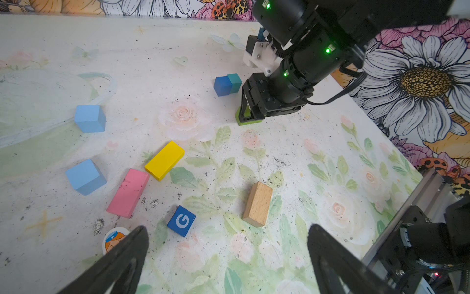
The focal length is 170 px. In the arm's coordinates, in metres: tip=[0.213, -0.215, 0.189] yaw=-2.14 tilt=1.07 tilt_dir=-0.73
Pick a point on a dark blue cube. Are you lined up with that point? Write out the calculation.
Dark blue cube: pixel (222, 85)
Where the gripper would land if lowered straight down: (194, 249)
Error right in the picture ≈ 0.030 m
Error up in the picture ≈ 0.297 m
Picture right, in the arm's axes = (cos(yaw), sin(yaw)) = (cos(-2.14), sin(-2.14)) = (-0.539, -0.842)
Picture up, in the arm's axes = (-sin(yaw), cos(yaw)) = (0.842, -0.539)
Move = error right × picture right + error up × picture up = 0.030 × (-0.539, -0.842) + 0.297 × (0.842, -0.539) = (0.234, -0.185) m
Goal = tip + move = (0.213, -0.215) + (0.234, -0.185) = (0.447, -0.400) m
Length of the move = √(0.234² + (-0.185)²) = 0.298 m
Lined up (within 0.02 m)? 0.298 ≥ 0.02, so no
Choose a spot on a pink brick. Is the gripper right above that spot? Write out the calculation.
Pink brick: pixel (123, 204)
Where the gripper would land if lowered straight down: (194, 249)
Error right in the picture ≈ -0.103 m
Error up in the picture ≈ 0.049 m
Picture right, in the arm's axes = (cos(yaw), sin(yaw)) = (cos(-2.14), sin(-2.14)) = (-0.539, -0.842)
Picture up, in the arm's axes = (-sin(yaw), cos(yaw)) = (0.842, -0.539)
Move = error right × picture right + error up × picture up = -0.103 × (-0.539, -0.842) + 0.049 × (0.842, -0.539) = (0.097, 0.060) m
Goal = tip + move = (0.213, -0.215) + (0.097, 0.060) = (0.310, -0.155) m
Length of the move = √(0.097² + 0.060²) = 0.114 m
Lined up (within 0.02 m)? 0.114 ≥ 0.02, so no
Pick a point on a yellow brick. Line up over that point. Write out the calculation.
Yellow brick: pixel (169, 156)
Where the gripper would land if lowered straight down: (194, 249)
Error right in the picture ≈ -0.057 m
Error up in the picture ≈ 0.124 m
Picture right, in the arm's axes = (cos(yaw), sin(yaw)) = (cos(-2.14), sin(-2.14)) = (-0.539, -0.842)
Picture up, in the arm's axes = (-sin(yaw), cos(yaw)) = (0.842, -0.539)
Move = error right × picture right + error up × picture up = -0.057 × (-0.539, -0.842) + 0.124 × (0.842, -0.539) = (0.135, -0.019) m
Goal = tip + move = (0.213, -0.215) + (0.135, -0.019) = (0.348, -0.234) m
Length of the move = √(0.135² + (-0.019)²) = 0.136 m
Lined up before moving (within 0.02 m)? 0.136 ≥ 0.02, so no
